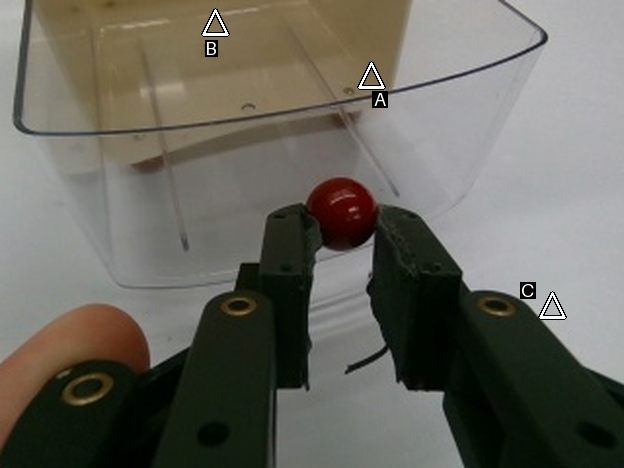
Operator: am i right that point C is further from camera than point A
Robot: No
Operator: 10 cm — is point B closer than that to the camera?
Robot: No
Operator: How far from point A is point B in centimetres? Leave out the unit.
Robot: 11.1
